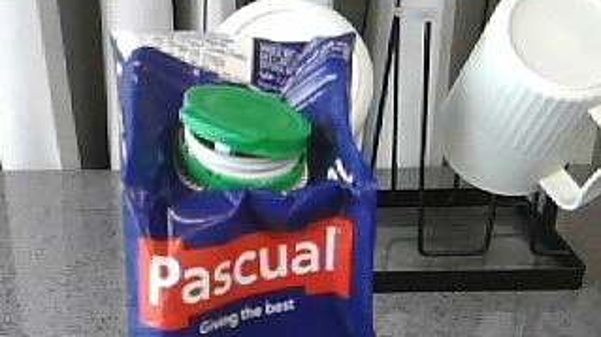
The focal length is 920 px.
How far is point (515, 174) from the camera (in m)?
0.522
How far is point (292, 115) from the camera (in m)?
0.215
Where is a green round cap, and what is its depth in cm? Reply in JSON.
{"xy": [247, 119], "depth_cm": 20.8}
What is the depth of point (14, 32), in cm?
65.6
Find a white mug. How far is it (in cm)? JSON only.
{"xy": [549, 66], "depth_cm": 46.8}
